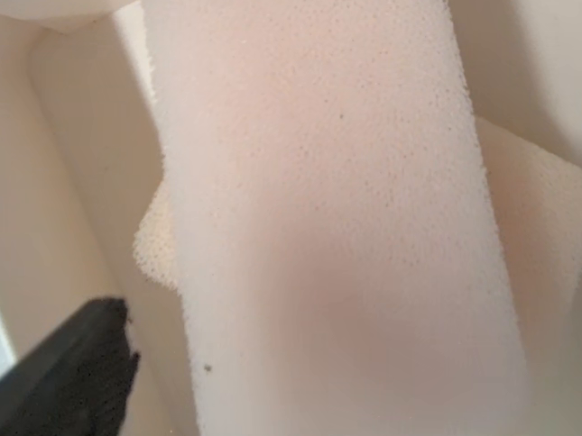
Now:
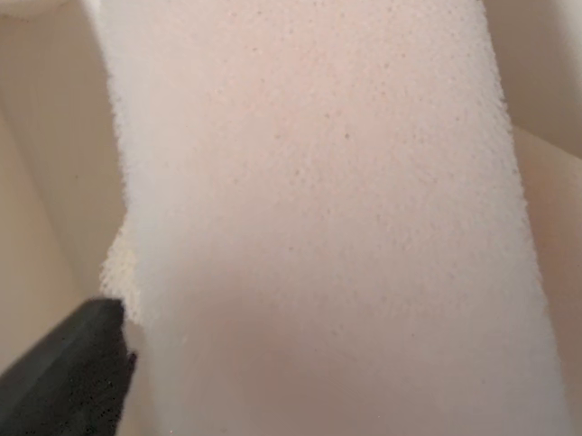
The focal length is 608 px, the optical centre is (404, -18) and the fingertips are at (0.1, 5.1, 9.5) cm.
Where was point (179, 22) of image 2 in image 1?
[205, 28]
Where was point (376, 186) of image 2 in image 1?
[365, 157]
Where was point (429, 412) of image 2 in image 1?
[409, 337]
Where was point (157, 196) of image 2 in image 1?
[189, 167]
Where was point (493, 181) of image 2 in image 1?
[458, 153]
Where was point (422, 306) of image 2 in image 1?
[402, 252]
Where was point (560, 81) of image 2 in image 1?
[522, 82]
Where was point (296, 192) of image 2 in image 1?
[301, 162]
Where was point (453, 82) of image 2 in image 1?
[426, 74]
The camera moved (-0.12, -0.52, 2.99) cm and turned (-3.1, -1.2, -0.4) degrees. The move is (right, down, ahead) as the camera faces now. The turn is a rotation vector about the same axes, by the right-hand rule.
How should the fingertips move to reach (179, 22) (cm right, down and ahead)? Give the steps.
Match in image 1: (205, 28)
Lens distortion: small
With the camera's turn undone = (205, 28) rotated by (3.1, 1.2, 0.4) degrees = (219, -7)
Shift in x = 219 - 179 = 40 px
Pixels from centre = 219 - 404 = -185 px
Depth = (focal length × move right - pixels from centre × move ahead) / shift = (608 × (-0.12) - (-185) × 2.99) / 40 = (-72.96 - (-553.15)) / 40 = 480.19 / 40 = 12.0 cm
Right of the camera = (x - centre x) × depth / focal length = (179 - 404) × 12.0 / 608 = -4.4 cm
Down from the camera = (y - centre y) × depth / focal length = (22 - (-18)) × 12.0 / 608 = 0.8 cm
Offset = (right, down, depth) - fingertips = (-4.4, 0.8, 12.0) - (0.1, 5.1, 9.5) = (-4.5, -4.3, 2.5) cm
Between the fingers? no
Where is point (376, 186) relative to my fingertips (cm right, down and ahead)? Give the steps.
Match in image 1: (365, 157)
Lens distortion: small
With the camera's turn undone = (365, 157) rotated by (3.1, 1.2, 0.4) degrees = (377, 121)
Shift in y = 121 - 186 = -65 px
Pixels from centre = 121 - (-18) = 139 px
Depth = (focal length × move down - pixels from centre × move ahead) / shift = (608 × (-0.52) - 139 × 2.99) / (-65) = (-316.16 - 415.61) / (-65) = -731.77 / (-65) = 11.3 cm
Right of the camera ≈ -0.5 cm
Down from the camera ≈ 3.5 cm
Offset = (right, down, depth) - fingertips = (-0.5, 3.5, 11.3) - (0.1, 5.1, 9.5) = (-0.6, -1.6, 1.8) cm
Between the fingers? no
